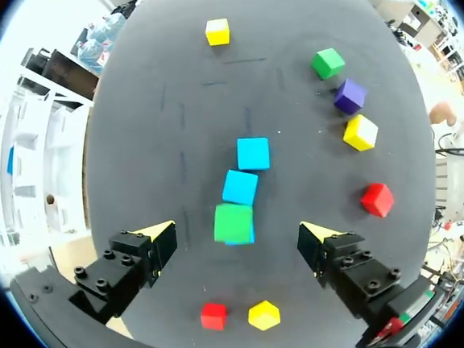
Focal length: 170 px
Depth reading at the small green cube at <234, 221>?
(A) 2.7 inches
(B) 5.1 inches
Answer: B
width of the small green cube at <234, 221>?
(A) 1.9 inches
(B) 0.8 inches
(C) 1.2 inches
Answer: C
